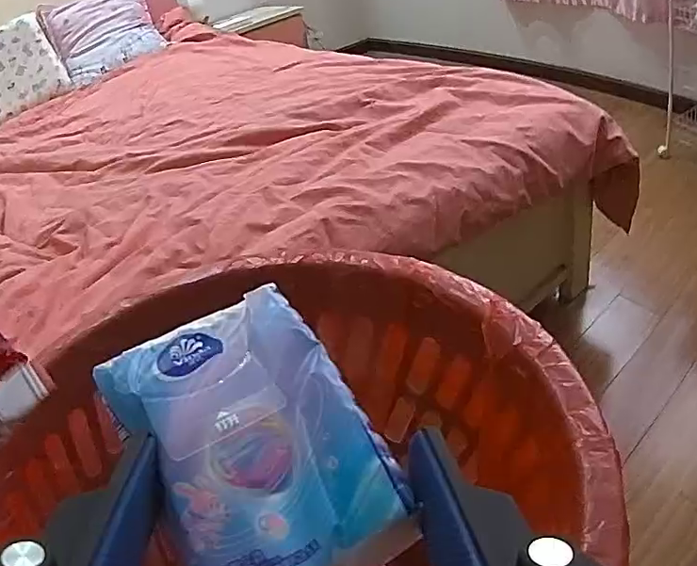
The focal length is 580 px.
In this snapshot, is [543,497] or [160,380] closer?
[160,380]

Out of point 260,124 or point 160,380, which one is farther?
point 260,124

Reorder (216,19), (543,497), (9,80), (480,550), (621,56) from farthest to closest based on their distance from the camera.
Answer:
(216,19) → (621,56) → (9,80) → (543,497) → (480,550)

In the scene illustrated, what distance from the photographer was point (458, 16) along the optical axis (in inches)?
98.96

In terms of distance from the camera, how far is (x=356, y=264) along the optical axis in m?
0.270

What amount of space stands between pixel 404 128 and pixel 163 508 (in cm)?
91.5

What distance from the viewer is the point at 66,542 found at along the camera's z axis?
2.96 inches

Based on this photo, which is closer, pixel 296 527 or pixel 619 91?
pixel 296 527

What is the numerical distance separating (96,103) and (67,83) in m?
0.357

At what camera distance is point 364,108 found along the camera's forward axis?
108.7cm

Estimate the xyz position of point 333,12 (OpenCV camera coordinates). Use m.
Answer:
(-0.051, -1.441, 2.862)

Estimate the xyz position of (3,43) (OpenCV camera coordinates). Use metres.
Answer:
(-1.256, -0.914, 1.748)

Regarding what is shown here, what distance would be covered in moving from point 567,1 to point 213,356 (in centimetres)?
235.9

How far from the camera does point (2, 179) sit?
1.328m

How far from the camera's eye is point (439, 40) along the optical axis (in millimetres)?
2682

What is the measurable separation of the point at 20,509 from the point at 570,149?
956 millimetres

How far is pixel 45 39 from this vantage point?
1.839m

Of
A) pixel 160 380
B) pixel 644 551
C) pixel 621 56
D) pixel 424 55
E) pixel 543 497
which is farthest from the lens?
pixel 424 55

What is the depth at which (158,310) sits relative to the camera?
0.937 ft

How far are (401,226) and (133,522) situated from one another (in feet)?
2.284

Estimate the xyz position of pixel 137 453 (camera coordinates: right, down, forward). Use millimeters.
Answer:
(-40, 32, 102)

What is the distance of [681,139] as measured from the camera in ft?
5.698

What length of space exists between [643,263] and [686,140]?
743 millimetres
